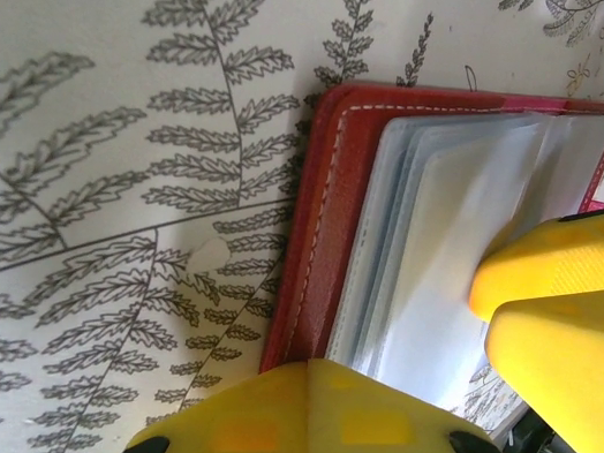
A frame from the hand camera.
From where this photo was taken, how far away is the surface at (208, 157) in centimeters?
6.1
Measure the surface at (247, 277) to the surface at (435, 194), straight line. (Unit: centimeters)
4.5
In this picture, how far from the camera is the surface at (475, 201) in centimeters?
11.0
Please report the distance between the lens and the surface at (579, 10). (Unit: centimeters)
12.0
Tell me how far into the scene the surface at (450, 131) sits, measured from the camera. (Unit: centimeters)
9.0
